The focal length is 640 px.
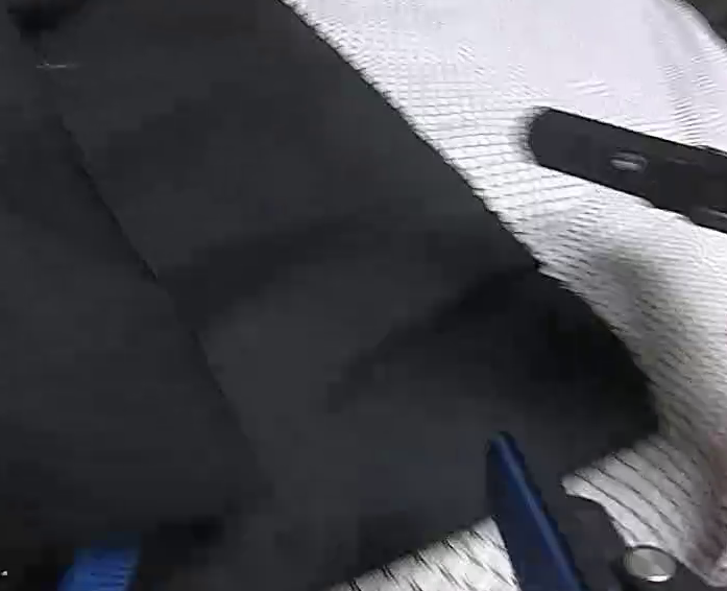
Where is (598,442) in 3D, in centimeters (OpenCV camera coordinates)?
(9.5, 5.9, 24.5)

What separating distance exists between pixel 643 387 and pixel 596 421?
0.156 feet

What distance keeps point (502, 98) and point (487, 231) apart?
18.4 centimetres

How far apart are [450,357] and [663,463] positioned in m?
0.118

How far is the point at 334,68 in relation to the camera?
321 mm

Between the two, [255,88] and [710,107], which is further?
[710,107]

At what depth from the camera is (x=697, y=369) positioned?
31.9 cm

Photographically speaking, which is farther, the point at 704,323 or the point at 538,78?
the point at 538,78

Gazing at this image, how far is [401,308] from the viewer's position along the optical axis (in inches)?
9.27

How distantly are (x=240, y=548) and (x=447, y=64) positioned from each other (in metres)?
0.371

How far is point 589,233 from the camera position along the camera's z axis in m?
0.359

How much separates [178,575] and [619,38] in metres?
0.730

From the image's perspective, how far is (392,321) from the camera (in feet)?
0.757

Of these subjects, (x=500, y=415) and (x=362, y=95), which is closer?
(x=500, y=415)

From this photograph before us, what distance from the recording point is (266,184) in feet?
0.815

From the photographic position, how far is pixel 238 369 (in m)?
0.192

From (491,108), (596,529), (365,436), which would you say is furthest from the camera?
(491,108)

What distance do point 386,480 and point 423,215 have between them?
0.409 feet

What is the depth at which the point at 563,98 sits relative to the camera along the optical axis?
1.594ft

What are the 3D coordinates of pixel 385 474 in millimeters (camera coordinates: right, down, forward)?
(7, 55, 192)

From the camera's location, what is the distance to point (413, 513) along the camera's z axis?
18.7 cm

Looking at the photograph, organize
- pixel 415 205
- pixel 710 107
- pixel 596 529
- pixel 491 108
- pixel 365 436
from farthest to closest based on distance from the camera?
1. pixel 710 107
2. pixel 491 108
3. pixel 415 205
4. pixel 365 436
5. pixel 596 529

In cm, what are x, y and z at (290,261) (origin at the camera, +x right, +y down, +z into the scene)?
(-2.6, -1.2, 22.8)
